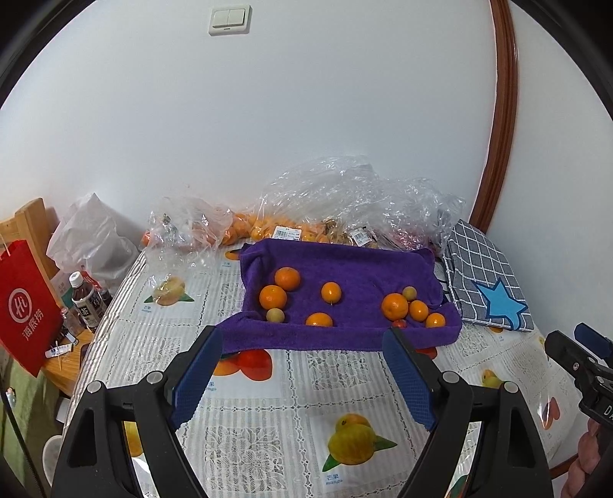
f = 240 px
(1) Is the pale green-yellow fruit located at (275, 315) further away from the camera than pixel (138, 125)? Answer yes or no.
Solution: No.
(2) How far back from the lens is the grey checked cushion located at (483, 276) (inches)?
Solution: I'd say 17.0 inches.
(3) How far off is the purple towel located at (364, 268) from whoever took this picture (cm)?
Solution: 45.4 centimetres from the camera.
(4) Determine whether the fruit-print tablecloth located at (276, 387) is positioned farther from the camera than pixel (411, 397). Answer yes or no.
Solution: Yes.
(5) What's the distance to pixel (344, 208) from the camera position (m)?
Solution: Looks like 0.523 metres.
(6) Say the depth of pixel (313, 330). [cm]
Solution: Somewhere near 28.5 centimetres.
